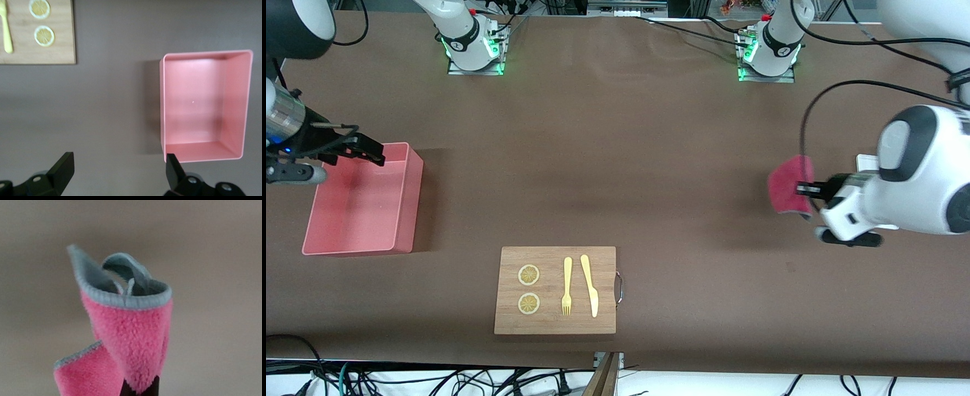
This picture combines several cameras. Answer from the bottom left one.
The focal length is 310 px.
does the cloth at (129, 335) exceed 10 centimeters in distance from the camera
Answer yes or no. Yes
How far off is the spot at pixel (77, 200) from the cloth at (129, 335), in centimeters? The segment joining the cloth at (129, 335) and the spot at pixel (77, 200) has a length of 29.4 centimeters.
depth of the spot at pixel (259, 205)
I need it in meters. The spot at pixel (259, 205) has a depth from the camera of 0.403 meters.
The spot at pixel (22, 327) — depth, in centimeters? Seen from the camera, the spot at pixel (22, 327) lies at a depth of 48.8 centimeters.
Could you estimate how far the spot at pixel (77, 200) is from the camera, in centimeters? The estimated depth of the spot at pixel (77, 200) from the camera is 38.7 centimeters.
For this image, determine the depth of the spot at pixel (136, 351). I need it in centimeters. Looking through the camera, the spot at pixel (136, 351) is about 14.0 centimeters away.
